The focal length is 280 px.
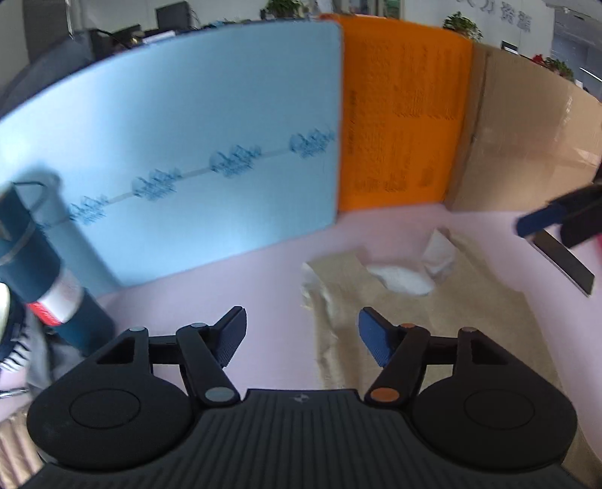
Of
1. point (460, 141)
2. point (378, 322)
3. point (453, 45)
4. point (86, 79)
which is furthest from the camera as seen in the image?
point (460, 141)

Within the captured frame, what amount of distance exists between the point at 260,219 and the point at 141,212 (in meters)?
0.14

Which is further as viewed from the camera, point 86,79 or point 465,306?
point 465,306

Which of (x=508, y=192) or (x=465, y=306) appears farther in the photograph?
(x=508, y=192)

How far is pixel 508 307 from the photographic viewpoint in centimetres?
30.4

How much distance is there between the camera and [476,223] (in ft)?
1.42

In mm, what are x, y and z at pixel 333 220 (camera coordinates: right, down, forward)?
(42, -33, 387)

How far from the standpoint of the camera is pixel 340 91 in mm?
262

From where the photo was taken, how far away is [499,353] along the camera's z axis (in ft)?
0.23

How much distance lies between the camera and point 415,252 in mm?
387

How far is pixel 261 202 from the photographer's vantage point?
31.7 centimetres

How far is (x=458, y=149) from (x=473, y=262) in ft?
0.57

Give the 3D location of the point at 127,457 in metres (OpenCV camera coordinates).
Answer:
(-0.033, 0.041, 0.034)

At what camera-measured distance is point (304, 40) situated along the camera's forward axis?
0.695ft

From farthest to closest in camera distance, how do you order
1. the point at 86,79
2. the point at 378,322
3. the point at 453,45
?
the point at 453,45, the point at 86,79, the point at 378,322

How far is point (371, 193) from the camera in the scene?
1.335ft

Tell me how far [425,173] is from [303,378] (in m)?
0.34

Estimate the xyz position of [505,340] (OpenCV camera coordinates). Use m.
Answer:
(0.251, 0.119, 0.268)

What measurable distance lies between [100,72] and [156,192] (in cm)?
13.6

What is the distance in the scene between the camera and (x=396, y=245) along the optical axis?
1.309ft

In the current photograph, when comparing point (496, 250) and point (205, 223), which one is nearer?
point (205, 223)

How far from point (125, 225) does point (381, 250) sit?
331 mm

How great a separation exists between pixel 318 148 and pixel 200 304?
0.23 meters
